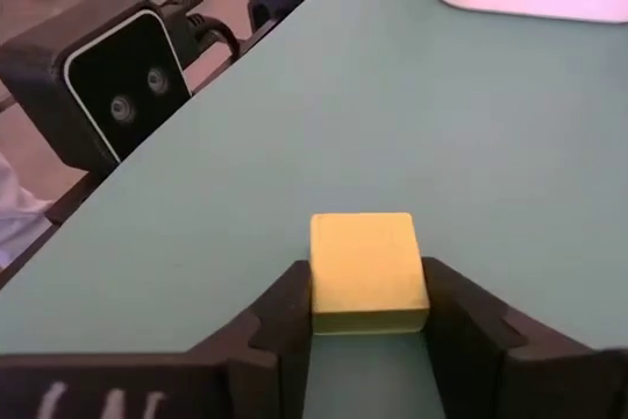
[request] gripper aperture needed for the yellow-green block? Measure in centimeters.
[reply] ~2.8 cm
